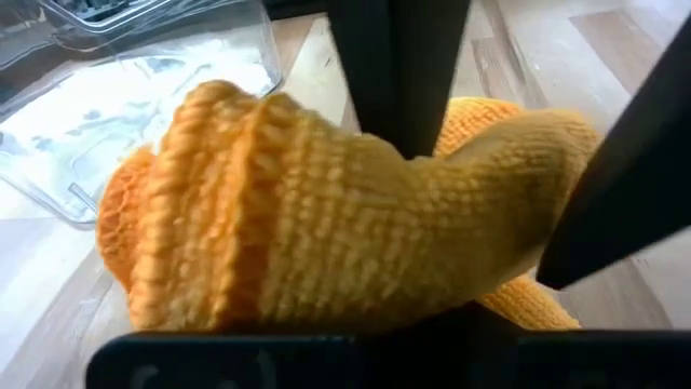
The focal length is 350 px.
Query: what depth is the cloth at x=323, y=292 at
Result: 0.046 metres
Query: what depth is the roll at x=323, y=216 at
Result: 0.049 metres
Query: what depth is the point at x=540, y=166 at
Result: 0.061 metres
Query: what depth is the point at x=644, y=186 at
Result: 0.037 metres
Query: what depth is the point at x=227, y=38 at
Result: 0.303 metres
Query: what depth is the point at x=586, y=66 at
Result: 0.170 metres
